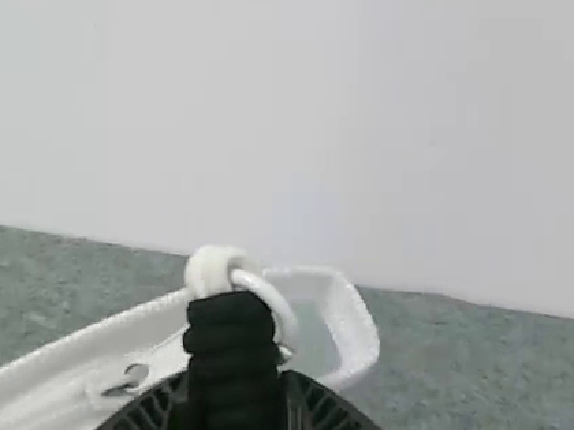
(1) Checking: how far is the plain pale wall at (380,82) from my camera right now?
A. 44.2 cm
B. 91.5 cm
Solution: A
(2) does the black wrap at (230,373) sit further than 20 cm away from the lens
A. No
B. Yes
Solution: A
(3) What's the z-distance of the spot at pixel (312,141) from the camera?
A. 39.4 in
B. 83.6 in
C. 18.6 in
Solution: C
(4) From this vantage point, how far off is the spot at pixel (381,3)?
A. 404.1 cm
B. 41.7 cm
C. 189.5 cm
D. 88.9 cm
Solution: B
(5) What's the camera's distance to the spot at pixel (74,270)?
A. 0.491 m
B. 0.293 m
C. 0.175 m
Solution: A
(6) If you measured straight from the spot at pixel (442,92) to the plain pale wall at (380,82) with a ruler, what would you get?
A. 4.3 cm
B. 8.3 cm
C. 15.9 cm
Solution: A
